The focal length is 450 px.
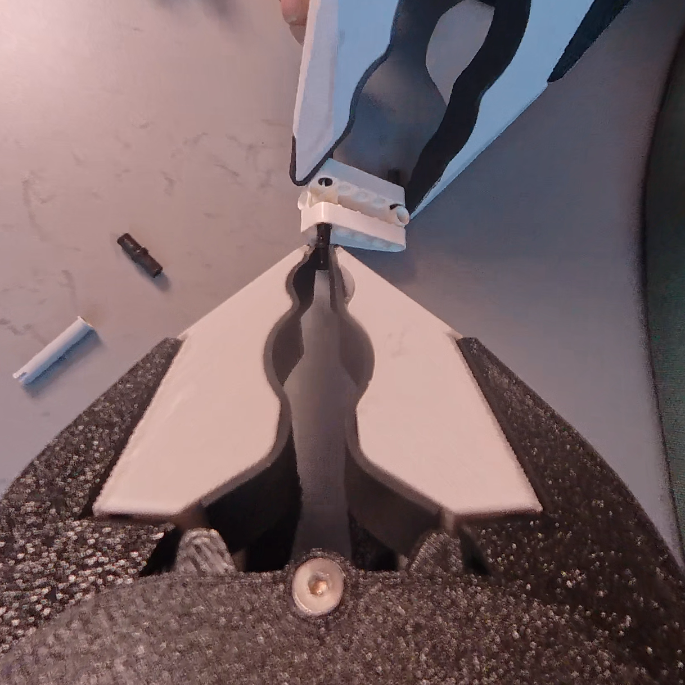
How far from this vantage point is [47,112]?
0.140m

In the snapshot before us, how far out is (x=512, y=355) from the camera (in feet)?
0.615

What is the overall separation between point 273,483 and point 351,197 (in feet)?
0.368

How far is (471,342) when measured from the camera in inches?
3.87

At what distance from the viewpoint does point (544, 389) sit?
19.1 centimetres

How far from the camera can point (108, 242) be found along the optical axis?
0.143 meters

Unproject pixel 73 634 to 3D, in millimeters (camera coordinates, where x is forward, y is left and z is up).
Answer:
(51, 28, -31)

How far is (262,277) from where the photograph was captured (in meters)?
0.117

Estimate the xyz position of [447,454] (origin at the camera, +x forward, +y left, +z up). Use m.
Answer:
(0.075, -0.017, -0.017)

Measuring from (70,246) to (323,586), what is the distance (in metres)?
0.132

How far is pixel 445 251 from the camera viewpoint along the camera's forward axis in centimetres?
18.3

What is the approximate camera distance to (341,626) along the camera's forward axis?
2.11 inches

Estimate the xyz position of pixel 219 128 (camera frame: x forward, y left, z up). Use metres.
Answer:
(0.158, 0.045, 0.079)

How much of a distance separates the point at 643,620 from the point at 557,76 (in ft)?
0.489

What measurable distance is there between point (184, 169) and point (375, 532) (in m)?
0.132

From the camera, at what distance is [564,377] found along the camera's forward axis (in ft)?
0.638

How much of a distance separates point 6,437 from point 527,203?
21.0 cm
